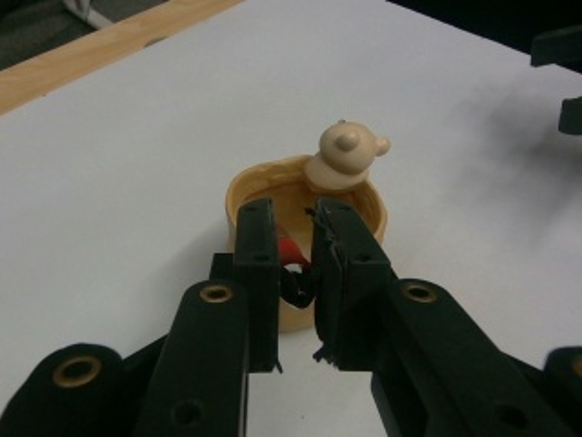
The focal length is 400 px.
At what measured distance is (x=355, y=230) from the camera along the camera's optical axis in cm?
9.2

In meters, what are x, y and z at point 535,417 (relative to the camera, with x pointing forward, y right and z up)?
(0.051, 0.030, -0.024)

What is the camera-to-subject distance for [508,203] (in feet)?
1.044

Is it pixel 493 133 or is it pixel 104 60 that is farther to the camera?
pixel 104 60

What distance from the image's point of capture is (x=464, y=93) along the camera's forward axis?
1.321 ft

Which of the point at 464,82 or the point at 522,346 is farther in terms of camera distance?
the point at 464,82

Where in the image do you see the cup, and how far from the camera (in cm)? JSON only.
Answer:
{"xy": [379, 204], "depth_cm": 19.6}

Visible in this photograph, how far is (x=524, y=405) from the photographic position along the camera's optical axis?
52 millimetres

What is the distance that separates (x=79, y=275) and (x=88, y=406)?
0.213 metres

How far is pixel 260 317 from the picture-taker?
0.080m

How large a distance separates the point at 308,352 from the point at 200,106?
0.764ft

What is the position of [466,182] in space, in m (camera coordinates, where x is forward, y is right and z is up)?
(0.327, 0.139, 0.028)

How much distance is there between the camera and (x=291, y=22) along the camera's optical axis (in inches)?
18.01

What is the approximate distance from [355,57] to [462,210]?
211 mm

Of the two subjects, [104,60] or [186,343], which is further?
[104,60]

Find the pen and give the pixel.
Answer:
(290, 252)

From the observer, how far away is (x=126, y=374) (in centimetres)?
6.0

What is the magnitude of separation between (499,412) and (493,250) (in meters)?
0.262

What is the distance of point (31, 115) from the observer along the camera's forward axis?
31.8 centimetres
